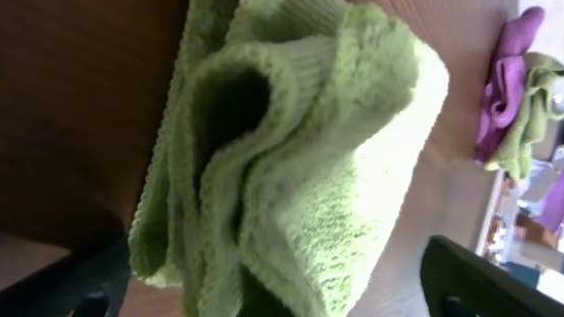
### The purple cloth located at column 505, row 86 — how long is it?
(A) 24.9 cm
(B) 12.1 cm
(A) 24.9 cm

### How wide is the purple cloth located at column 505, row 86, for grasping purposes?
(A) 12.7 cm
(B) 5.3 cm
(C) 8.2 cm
(B) 5.3 cm

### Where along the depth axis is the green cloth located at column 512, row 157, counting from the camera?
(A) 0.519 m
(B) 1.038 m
(A) 0.519 m

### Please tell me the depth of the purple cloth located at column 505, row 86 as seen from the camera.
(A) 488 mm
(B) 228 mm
(A) 488 mm

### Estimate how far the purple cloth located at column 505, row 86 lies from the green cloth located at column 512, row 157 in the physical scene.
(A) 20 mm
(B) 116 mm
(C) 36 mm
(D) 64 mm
(B) 116 mm

